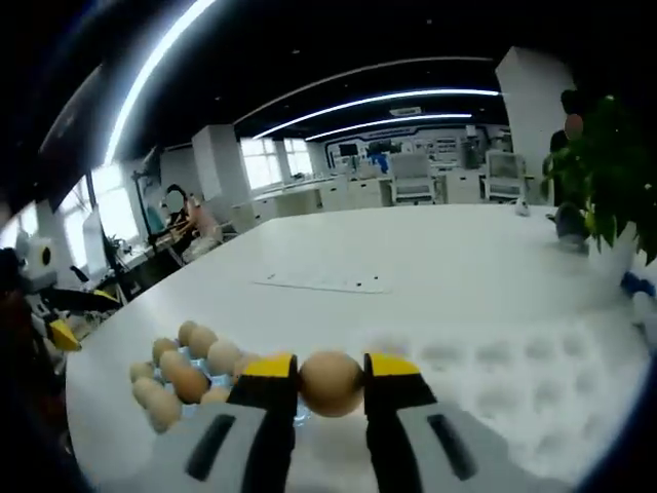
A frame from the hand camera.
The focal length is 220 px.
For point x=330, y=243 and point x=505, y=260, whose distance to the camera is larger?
Point x=330, y=243.
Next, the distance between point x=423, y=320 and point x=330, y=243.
Approx. 37.7 centimetres.
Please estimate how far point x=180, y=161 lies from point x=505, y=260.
Approx. 552.6 centimetres.
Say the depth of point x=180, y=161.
Approx. 371.2 centimetres.
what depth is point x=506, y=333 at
Approx. 18.0 centimetres.
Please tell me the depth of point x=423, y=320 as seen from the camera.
Approx. 24.8 centimetres.
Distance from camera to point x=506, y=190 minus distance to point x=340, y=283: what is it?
Approx. 131.4 centimetres.
